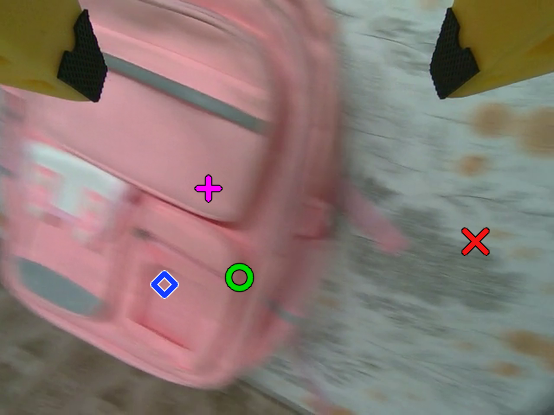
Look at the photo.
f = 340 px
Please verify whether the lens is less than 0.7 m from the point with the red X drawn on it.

Yep

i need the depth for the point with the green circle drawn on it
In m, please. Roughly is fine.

0.29

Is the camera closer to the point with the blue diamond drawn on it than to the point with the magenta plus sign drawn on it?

Nope

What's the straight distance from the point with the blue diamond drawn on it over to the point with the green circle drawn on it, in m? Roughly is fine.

0.08

